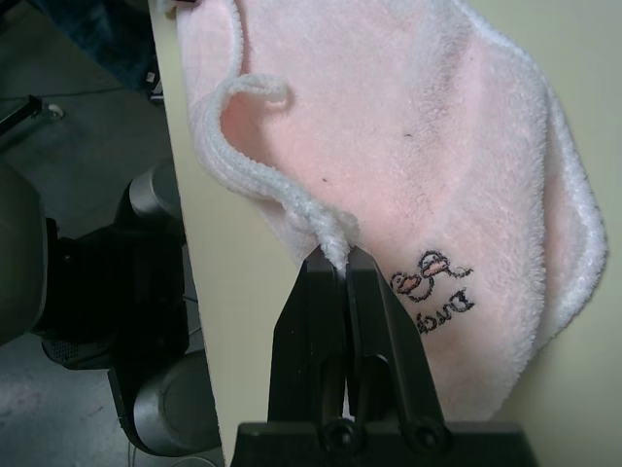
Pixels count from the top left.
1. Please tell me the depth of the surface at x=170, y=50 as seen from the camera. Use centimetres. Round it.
It's 29 cm away.
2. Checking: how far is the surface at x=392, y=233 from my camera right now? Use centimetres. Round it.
That's 19 cm.
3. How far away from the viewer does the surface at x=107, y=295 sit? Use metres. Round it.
The surface at x=107, y=295 sits about 0.34 m away.
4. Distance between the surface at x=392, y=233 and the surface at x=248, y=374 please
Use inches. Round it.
4 in
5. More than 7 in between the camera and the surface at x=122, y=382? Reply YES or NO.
YES
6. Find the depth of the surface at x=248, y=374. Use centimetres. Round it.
The camera is 19 cm from the surface at x=248, y=374.
